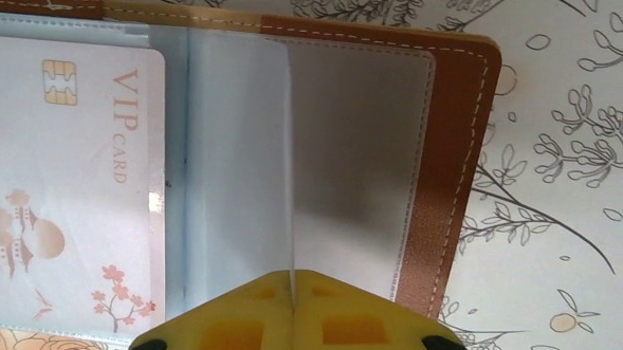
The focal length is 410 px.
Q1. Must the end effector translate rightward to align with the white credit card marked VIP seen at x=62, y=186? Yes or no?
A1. no

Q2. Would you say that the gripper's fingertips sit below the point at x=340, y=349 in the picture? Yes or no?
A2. no

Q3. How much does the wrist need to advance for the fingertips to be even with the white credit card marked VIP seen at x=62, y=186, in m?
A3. 0.026 m

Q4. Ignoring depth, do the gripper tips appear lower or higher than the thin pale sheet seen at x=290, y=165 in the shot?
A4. lower

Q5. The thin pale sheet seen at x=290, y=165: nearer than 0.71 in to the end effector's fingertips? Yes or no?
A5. no

